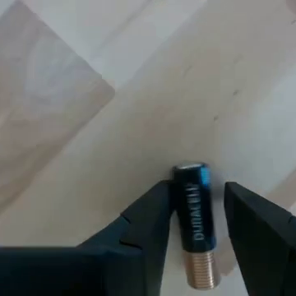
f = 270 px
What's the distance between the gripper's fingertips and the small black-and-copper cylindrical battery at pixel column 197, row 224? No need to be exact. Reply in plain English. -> Estimated at 1 in.
